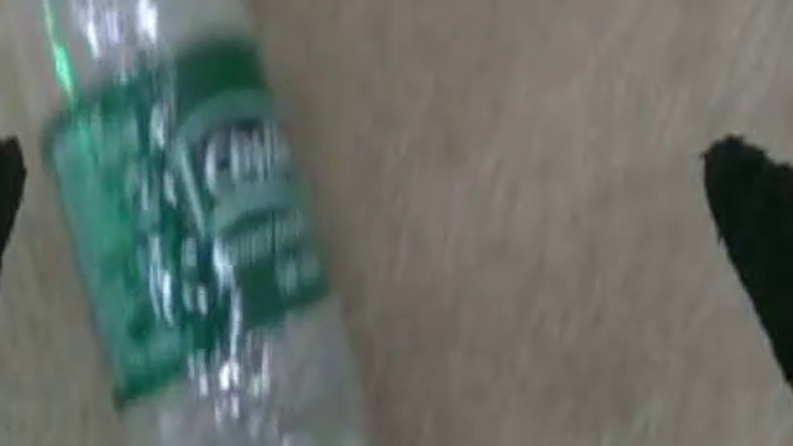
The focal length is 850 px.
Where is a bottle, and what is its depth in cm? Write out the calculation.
Pixel: (177, 136)
Edge pixels: (45, 123), (262, 61)
Apparent size = √((262 − 45)² + (123 − 61)²) = 226 px
Actual size ≈ 5.7 cm
Distance = focal length × actual size / apparent size = 850 × 5.7 / 226 = 21.4 cm
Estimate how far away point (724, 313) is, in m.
0.245
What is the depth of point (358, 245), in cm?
24.7
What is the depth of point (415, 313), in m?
0.247
